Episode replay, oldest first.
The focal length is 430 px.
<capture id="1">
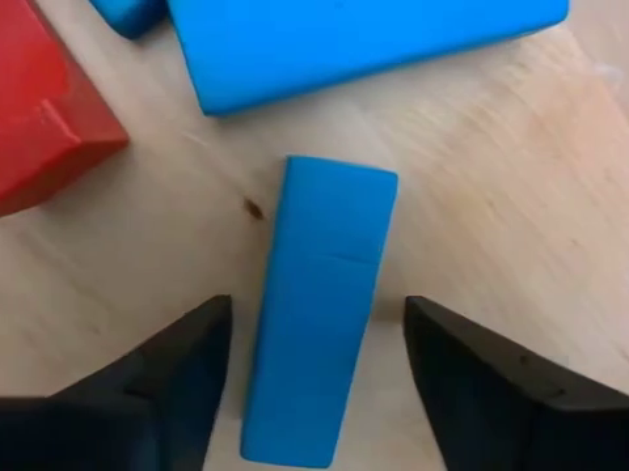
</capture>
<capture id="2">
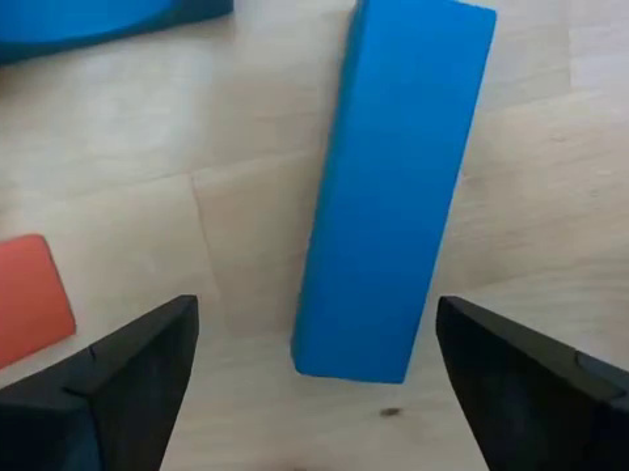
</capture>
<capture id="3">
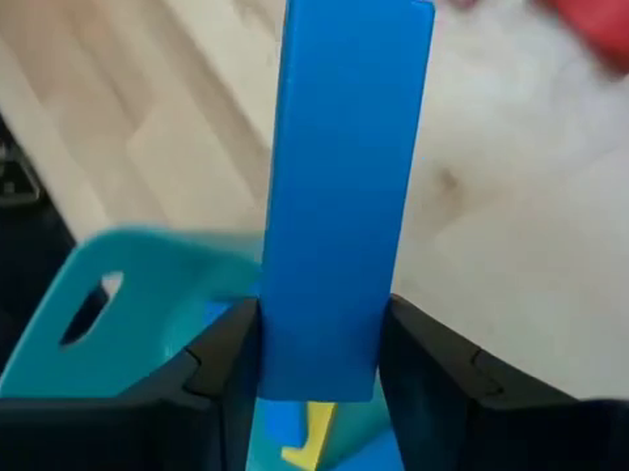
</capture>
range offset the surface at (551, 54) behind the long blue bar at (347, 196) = 0.119m
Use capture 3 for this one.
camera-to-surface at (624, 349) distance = 0.219m
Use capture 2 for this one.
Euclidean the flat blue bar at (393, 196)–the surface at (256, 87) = 0.043m
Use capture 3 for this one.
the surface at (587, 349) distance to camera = 0.224m
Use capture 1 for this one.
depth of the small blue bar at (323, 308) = 0.096m
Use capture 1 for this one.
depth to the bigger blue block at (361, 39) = 0.083m
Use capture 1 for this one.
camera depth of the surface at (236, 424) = 0.118m
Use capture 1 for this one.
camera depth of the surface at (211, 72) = 0.080m
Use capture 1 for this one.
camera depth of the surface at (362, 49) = 0.084m
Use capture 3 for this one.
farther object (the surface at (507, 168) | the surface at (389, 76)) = The surface at (507, 168)
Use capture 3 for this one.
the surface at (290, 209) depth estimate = 0.090m
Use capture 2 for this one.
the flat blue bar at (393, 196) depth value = 0.101m
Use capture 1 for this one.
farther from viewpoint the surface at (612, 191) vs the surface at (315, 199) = The surface at (612, 191)
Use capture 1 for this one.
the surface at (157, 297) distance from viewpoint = 0.105m
